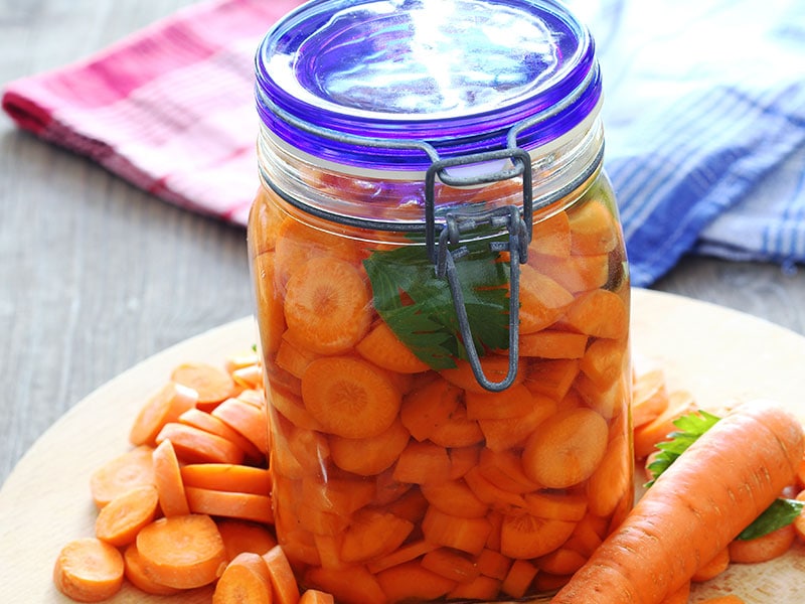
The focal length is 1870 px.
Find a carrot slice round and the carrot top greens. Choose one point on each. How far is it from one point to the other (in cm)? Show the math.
Carrot slice round: pixel (349, 397), depth ≈ 52.1 cm
Carrot top greens: pixel (435, 301), depth ≈ 50.9 cm
Gap in the image plane ≈ 3.6 cm
Depth gap = 52.1 − 50.9 = 1.2 cm
Distance = √(gap in the image plane² + depth gap²) = √(3.6² + 1.2²) = 3.8 cm
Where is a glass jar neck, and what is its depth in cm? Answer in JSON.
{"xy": [451, 182], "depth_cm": 47.1}
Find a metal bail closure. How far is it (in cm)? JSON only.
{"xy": [473, 222], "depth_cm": 48.9}
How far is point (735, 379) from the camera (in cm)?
65.2
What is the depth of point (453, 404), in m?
0.520
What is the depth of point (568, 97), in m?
0.500
